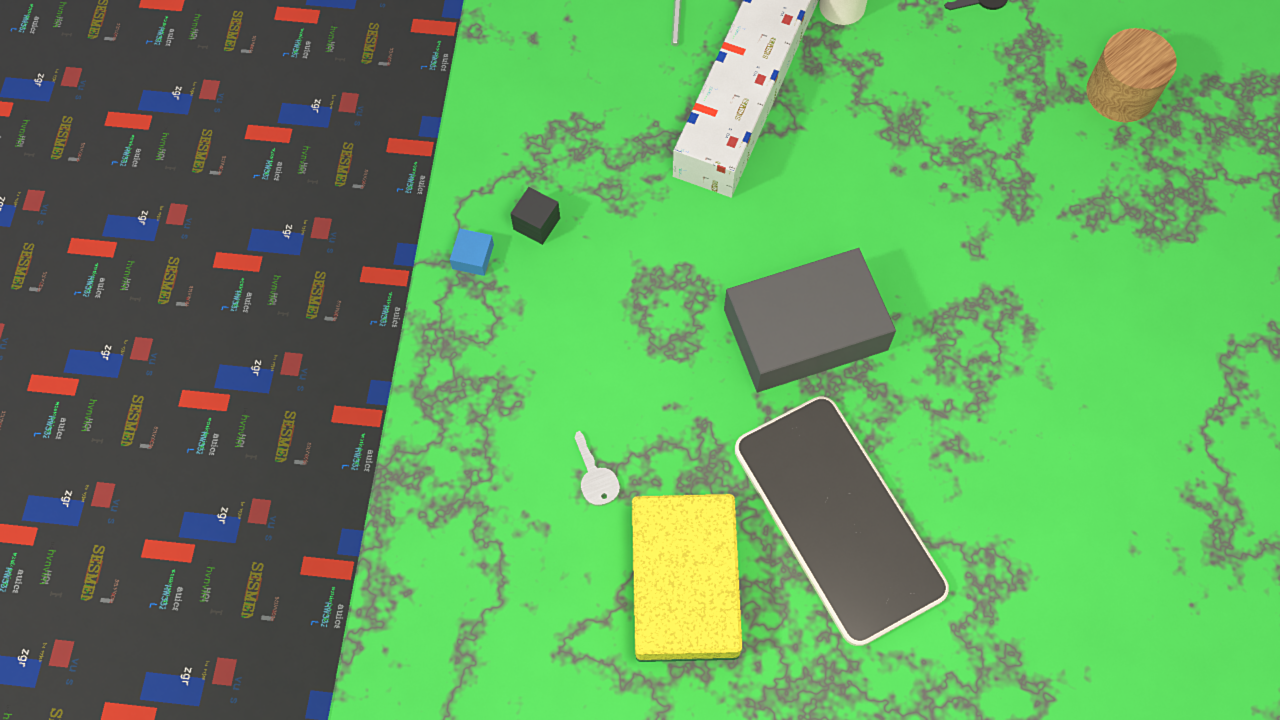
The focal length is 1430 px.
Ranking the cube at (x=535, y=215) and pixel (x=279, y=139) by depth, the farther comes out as pixel (x=279, y=139).
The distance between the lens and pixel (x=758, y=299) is 93.8 centimetres.
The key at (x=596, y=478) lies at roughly 92.5 centimetres from the camera.
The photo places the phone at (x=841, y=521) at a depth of 90.8 centimetres.
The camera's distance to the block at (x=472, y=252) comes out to 97.5 centimetres.
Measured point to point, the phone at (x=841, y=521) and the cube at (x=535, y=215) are 29.1 centimetres apart.
